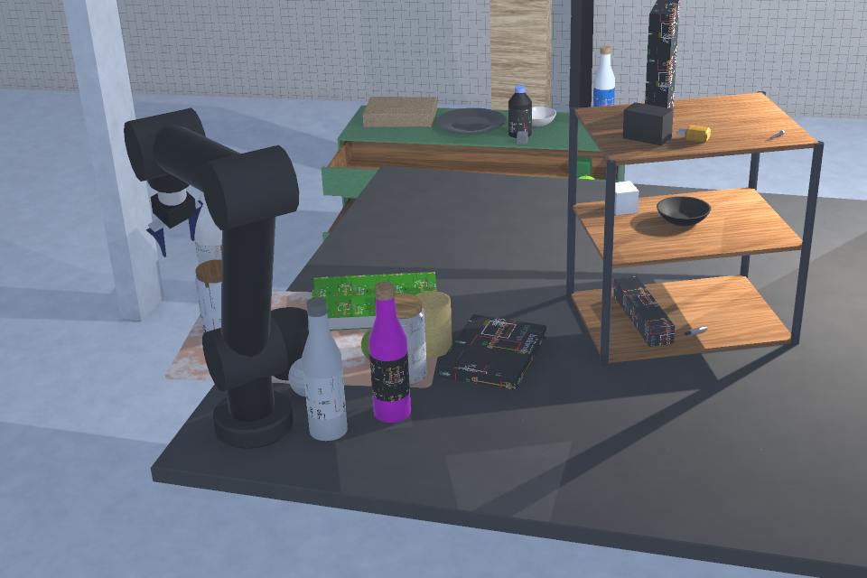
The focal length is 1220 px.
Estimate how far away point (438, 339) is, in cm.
208.9
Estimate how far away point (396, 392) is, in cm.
191.2
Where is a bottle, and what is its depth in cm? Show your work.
Pixel: (323, 377)
Edges: (304, 370), (341, 367)
Size in pixels = √((341 - 304)² + (370 - 367)²) = 37 px
Physical size ≈ 5.7 cm
Depth = focal length · physical size / size in pixels = 1220 · 5.7 / 37 = 187.9 cm
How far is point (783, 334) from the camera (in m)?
2.114
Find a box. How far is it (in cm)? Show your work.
Pixel: (492, 351)
Edges: (452, 344), (533, 358)
Size in pixels = √((533 - 452)² + (358 - 344)²) = 82 px
Physical size ≈ 14.2 cm
Depth = focal length · physical size / size in pixels = 1220 · 14.2 / 82 = 211.3 cm
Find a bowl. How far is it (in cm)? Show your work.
Pixel: (683, 210)
Edges: (658, 211), (709, 211)
Size in pixels = 709 - 658 = 51 px
Physical size ≈ 8.6 cm
Depth = focal length · physical size / size in pixels = 1220 · 8.6 / 51 = 205.7 cm
